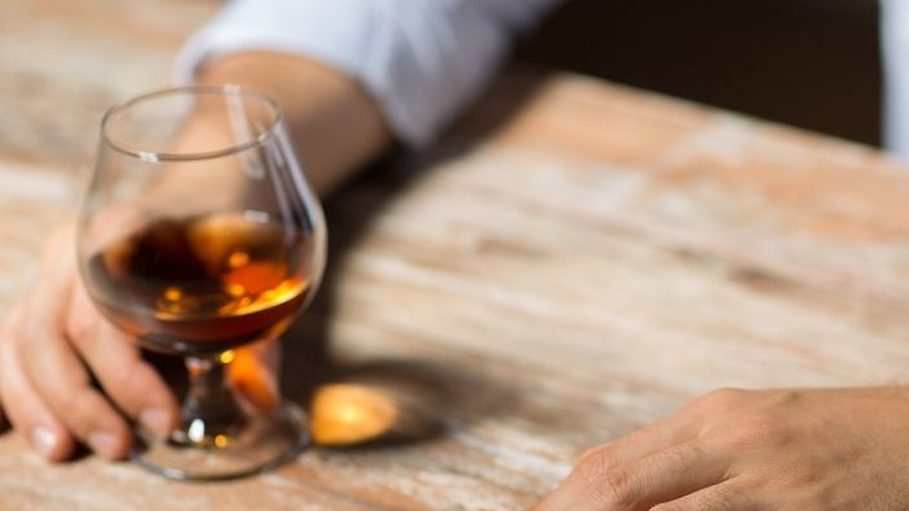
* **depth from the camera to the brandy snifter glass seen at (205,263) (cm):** 84
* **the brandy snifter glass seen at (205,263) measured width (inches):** 3
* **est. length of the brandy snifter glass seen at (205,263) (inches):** 5
